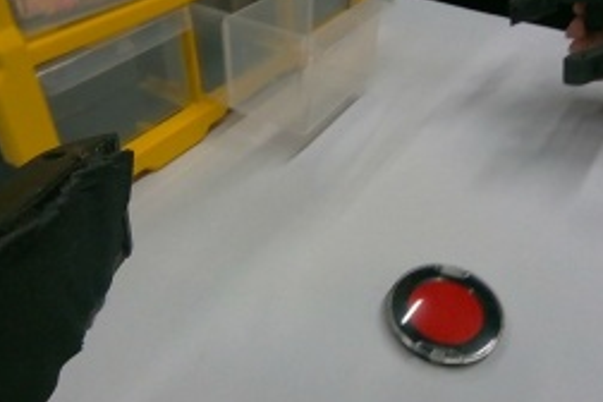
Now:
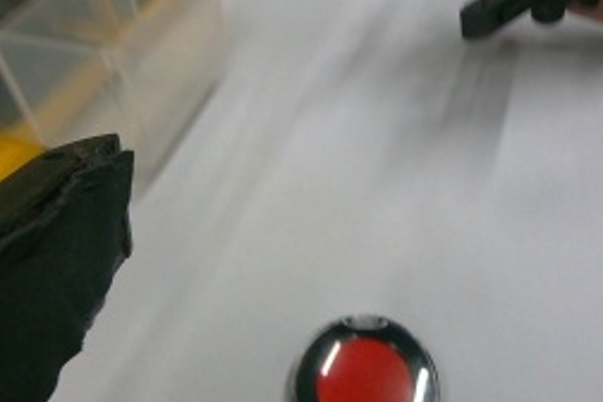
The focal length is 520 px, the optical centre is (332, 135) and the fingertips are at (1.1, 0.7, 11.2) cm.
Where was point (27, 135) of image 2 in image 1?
[222, 98]
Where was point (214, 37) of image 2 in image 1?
[364, 61]
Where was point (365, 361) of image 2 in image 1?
[447, 297]
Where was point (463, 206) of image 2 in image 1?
[544, 216]
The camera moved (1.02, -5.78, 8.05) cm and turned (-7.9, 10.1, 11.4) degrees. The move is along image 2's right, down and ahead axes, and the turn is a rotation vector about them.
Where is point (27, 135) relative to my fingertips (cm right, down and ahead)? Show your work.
Same point in image 1: (222, 98)
Lens distortion: small
Without the rotation = (222, 98) rotated by (7.9, -10.1, -11.4) degrees = (106, 55)
Disparity in y = 55 - 135 = -80 px
Pixels from centre = 55 - 135 = -80 px
Depth = (focal length * move down - pixels from centre * move ahead) / disparity = (520 * (-5.78) - (-80) * 8.05) / (-80) = (-3005.6 - (-644)) / (-80) = -2361.6 / (-80) = 29.5 cm
Right of the camera = (x - centre x) * depth / focal length = (27 - 332) * 29.5 / 520 = -17.3 cm
Down from the camera = (y - centre y) * depth / focal length = (135 - 135) * 29.5 / 520 = 0.0 cm
Offset = (right, down, depth) - fingertips = (-17.3, 0.0, 29.5) - (1.1, 0.7, 11.2) = (-18.4, -0.7, 18.3) cm
If I closed now, would that point be between the fingertips? no
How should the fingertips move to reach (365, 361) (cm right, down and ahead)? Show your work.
Same point in image 1: (447, 297)
Lens distortion: small
Without the rotation = (447, 297) rotated by (7.9, -10.1, -11.4) degrees = (373, 203)
Disparity in y = 203 - 361 = -158 px
Pixels from centre = 203 - 135 = 68 px
Depth = (focal length * move down - pixels from centre * move ahead) / disparity = (520 * (-5.78) - 68 * 8.05) / (-158) = (-3005.6 - 547.4) / (-158) = -3553 / (-158) = 22.5 cm
Right of the camera = (x - centre x) * depth / focal length = (365 - 332) * 22.5 / 520 = 1.4 cm
Down from the camera = (y - centre y) * depth / focal length = (361 - 135) * 22.5 / 520 = 9.8 cm
Offset = (right, down, depth) - fingertips = (1.4, 9.8, 22.5) - (1.1, 0.7, 11.2) = (0.3, 9.1, 11.3) cm
If I closed now, would that point be between the fingertips? no
